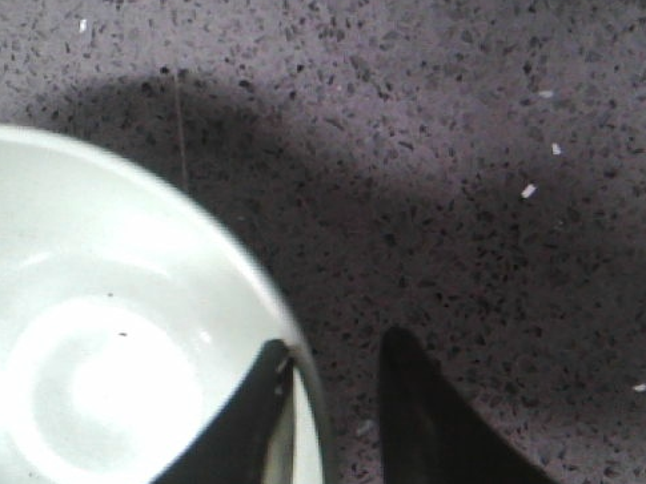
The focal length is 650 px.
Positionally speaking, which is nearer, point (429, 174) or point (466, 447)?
point (466, 447)

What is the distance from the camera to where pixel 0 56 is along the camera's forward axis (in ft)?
0.583

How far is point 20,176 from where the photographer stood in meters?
0.137

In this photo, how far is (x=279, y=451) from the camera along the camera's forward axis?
9.6 centimetres

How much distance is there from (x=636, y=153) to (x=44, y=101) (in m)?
0.154

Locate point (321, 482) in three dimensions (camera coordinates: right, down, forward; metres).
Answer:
(0.000, 0.042, 0.117)

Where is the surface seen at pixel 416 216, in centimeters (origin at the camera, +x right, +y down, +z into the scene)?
(2.4, -0.7, 16.8)

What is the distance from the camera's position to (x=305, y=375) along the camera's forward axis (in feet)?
0.382

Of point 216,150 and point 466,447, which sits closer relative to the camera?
point 466,447

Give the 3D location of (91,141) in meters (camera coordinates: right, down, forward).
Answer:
(-0.062, -0.027, 0.176)

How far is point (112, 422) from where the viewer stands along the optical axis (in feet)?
0.584

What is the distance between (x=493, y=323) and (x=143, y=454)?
9.7cm

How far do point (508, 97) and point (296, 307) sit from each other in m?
0.076

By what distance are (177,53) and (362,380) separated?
0.324ft

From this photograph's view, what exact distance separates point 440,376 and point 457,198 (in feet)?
0.255

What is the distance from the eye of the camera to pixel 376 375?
172mm

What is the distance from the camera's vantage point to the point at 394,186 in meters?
0.168

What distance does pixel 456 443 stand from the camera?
79 mm

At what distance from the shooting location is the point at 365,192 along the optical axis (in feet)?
0.553

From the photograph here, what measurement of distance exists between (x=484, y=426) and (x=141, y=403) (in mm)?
117

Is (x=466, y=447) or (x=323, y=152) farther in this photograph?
(x=323, y=152)
